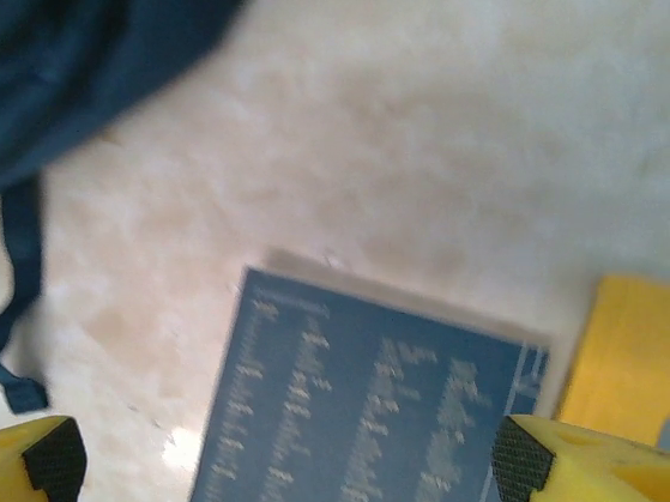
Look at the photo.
<question>Suppose a pointer is wrongly resting on the strap located at (26, 394) instead of the blue book located at (360, 409). To fix it, should it slide right or left in the picture?</question>
<answer>right</answer>
<question>A cursor meant for the strap located at (26, 394) was placed on the blue book located at (360, 409) by mistake. Which direction, as seen in this photo, corrects it: right or left?</question>
<answer>left</answer>
